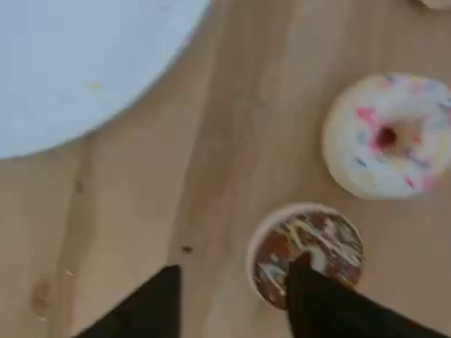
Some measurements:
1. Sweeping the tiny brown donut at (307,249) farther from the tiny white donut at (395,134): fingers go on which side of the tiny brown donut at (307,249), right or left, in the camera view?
right
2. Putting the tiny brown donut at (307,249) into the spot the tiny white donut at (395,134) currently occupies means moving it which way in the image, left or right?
right
